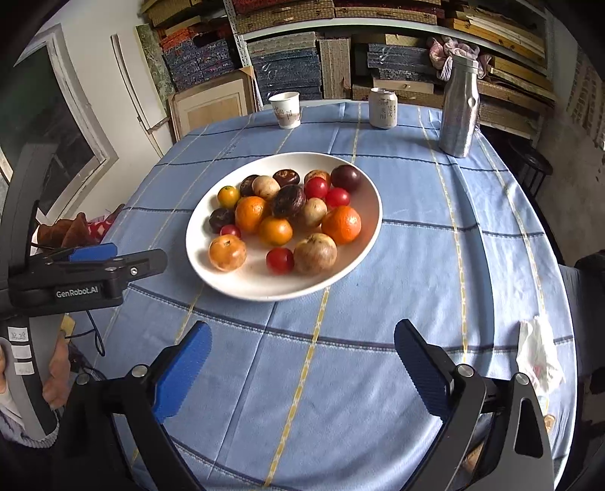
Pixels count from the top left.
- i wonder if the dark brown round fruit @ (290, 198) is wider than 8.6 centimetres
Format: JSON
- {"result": false}
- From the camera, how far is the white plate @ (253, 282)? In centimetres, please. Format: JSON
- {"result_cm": 25.7}
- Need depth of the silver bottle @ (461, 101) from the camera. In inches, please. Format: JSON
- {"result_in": 10.7}
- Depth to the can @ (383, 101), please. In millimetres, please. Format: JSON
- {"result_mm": 386}
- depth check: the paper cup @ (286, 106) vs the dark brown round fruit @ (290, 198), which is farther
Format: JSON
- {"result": "paper cup"}
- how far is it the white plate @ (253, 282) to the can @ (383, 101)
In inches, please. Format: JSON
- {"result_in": 17.2}
